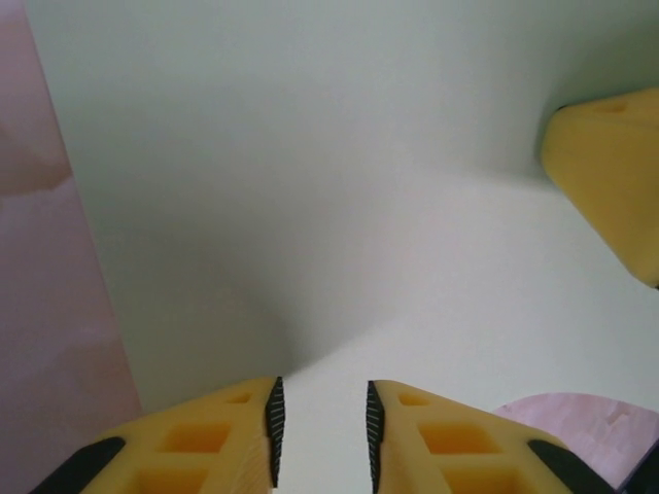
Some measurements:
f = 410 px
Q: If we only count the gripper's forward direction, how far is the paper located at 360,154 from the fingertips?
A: 1.1 inches
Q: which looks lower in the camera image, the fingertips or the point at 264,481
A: the point at 264,481
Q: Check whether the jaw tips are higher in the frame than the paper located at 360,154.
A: no
